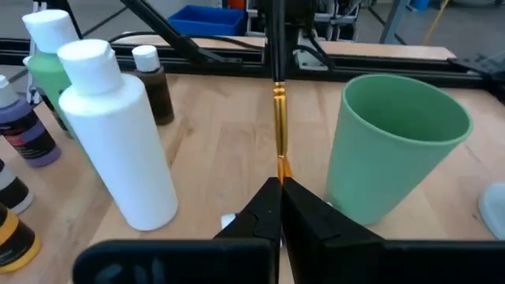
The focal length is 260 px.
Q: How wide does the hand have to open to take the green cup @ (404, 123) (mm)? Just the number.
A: 80
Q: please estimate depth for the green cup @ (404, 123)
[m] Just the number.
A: 0.214
